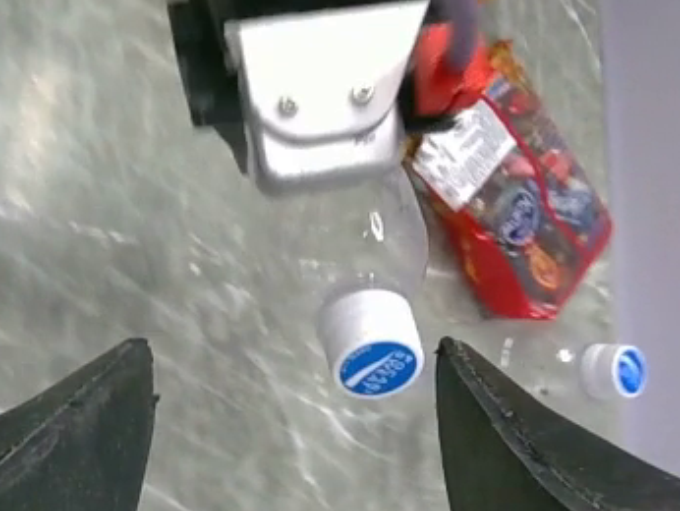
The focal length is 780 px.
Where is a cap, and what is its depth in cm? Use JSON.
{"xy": [368, 331], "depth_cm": 22.5}
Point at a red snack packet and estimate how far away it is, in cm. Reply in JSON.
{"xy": [525, 217], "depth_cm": 63.4}
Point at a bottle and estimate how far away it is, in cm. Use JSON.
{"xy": [368, 266], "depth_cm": 24.3}
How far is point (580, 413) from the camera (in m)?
0.71
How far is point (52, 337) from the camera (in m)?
0.46
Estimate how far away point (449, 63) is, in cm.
19.0
